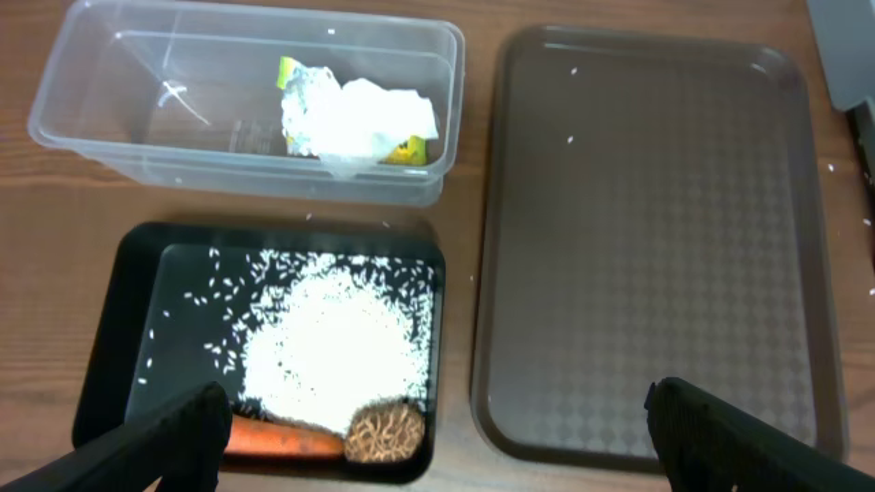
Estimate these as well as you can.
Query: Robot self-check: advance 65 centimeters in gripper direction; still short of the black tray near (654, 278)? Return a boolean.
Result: false
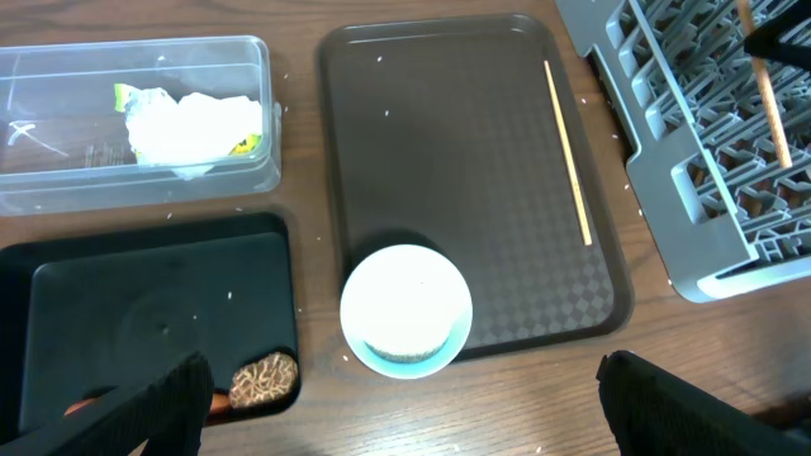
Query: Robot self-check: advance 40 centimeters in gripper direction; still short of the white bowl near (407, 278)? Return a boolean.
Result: false
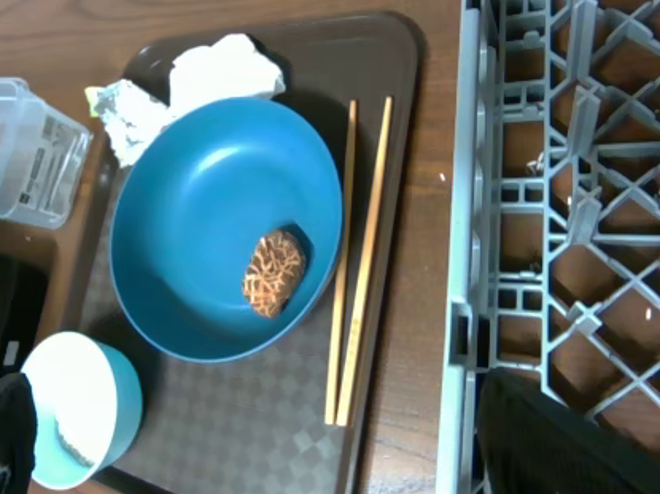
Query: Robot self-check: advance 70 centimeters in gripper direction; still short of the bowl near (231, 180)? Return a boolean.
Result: false
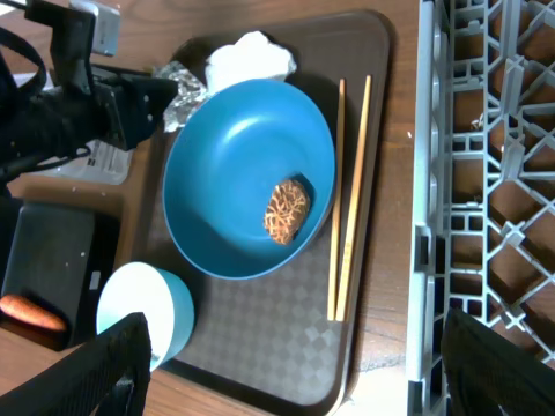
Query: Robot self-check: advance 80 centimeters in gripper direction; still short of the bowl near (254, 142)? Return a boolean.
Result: false
